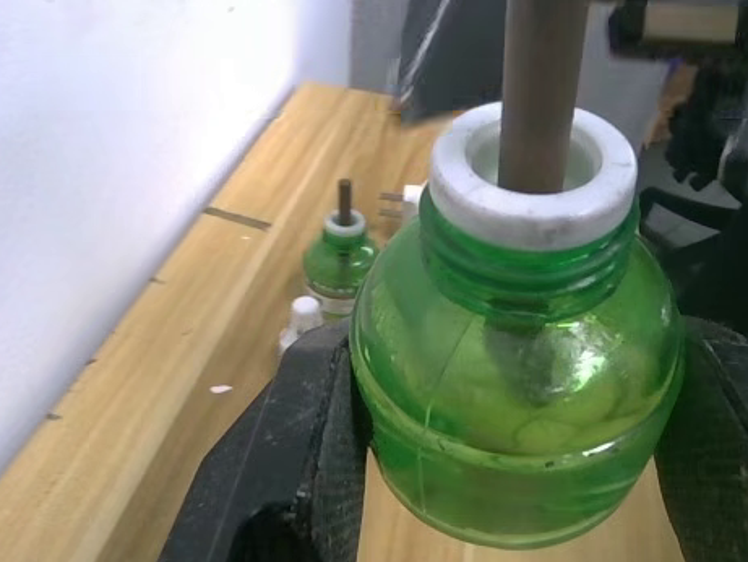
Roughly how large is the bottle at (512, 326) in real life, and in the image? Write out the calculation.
True size ~ 5.5 cm
Endpoints: (459, 118), (567, 538)
Apparent size = sqrt((567 - 459)**2 + (538 - 118)**2) = 434 px
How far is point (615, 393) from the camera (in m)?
0.072
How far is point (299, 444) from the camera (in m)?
0.065
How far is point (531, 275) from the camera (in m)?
0.065
